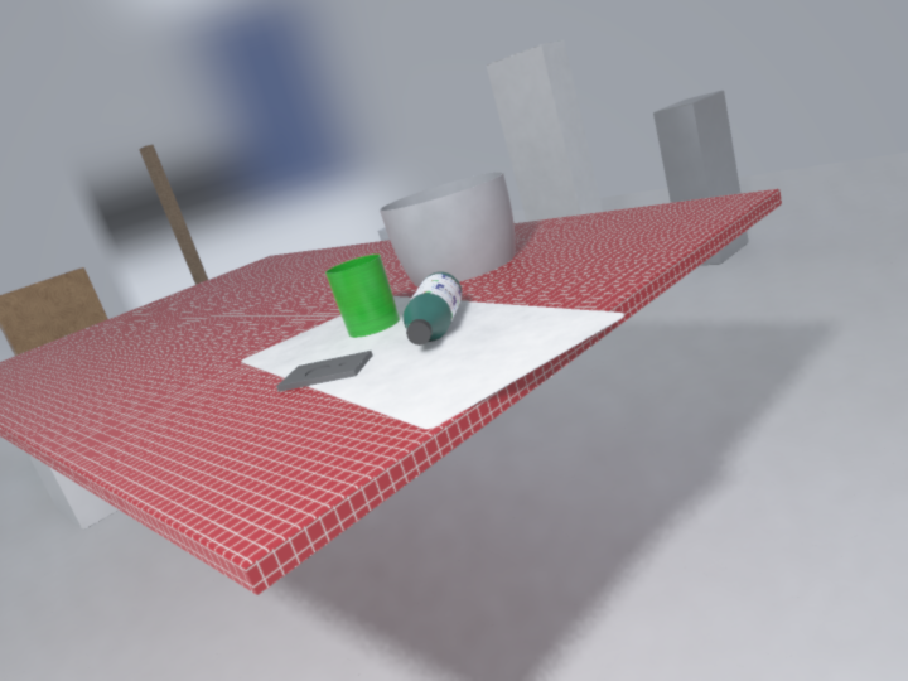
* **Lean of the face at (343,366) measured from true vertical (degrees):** 89
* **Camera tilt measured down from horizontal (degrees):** 17
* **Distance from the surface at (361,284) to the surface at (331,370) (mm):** 166
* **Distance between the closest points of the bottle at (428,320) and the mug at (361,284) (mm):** 49
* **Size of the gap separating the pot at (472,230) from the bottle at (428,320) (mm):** 164
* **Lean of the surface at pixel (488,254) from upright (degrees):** 13
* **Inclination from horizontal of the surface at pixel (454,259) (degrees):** 79
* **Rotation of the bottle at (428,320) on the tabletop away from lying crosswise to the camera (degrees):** 82
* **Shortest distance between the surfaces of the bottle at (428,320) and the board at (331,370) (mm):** 57
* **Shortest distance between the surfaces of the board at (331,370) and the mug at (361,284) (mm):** 99
